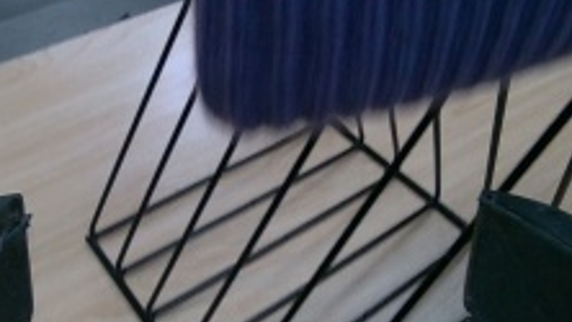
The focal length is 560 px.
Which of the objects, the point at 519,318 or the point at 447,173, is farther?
the point at 447,173

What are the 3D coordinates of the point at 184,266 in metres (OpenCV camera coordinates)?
(-0.057, 0.059, 0.304)

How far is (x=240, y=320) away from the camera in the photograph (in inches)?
11.29

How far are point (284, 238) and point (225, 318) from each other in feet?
0.207

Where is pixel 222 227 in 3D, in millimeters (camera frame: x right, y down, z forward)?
(-38, 40, 329)

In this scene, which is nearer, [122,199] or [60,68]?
[122,199]

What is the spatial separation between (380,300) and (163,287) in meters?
0.118

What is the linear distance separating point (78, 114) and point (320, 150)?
0.560 ft

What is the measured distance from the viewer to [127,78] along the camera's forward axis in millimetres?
416

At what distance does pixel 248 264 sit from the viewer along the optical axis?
31.2 cm

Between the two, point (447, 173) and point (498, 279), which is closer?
point (498, 279)

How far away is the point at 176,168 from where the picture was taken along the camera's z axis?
357mm

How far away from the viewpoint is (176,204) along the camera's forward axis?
33.6 centimetres

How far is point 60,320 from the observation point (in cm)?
26.8

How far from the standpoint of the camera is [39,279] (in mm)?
283

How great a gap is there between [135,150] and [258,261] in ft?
0.381

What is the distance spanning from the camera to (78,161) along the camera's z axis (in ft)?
1.145

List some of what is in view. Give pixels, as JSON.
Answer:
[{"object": "wire rack", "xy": [315, 269]}]
